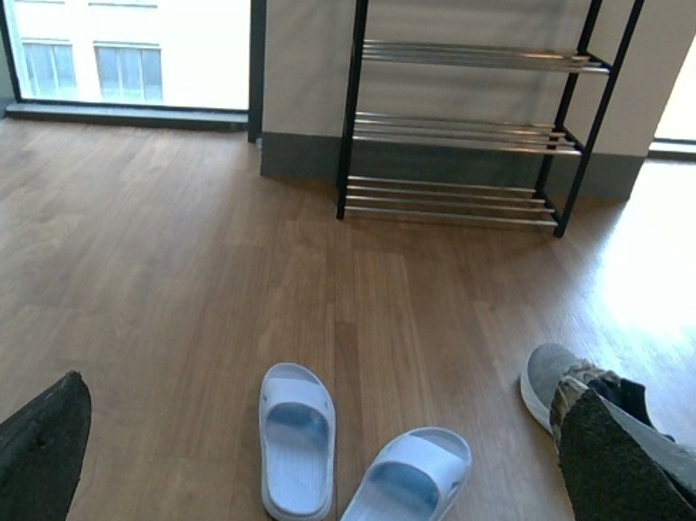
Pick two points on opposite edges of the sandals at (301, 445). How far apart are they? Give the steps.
Actual size ≈ 8.8 cm
Edge pixels: (261, 445), (335, 445)
Size in the image = 335 - 261 = 74 px
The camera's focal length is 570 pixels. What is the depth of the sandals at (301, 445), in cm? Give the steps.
Depth = focal length * actual size / size in the image = 570 * 8.8 / 74 = 67.8 cm
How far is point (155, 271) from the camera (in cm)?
105.4
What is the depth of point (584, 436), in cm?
8.9
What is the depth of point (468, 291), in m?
1.00
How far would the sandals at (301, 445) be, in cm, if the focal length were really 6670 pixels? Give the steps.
Depth = focal length * actual size / size in the image = 6670 * 8.8 / 74 = 793.2 cm
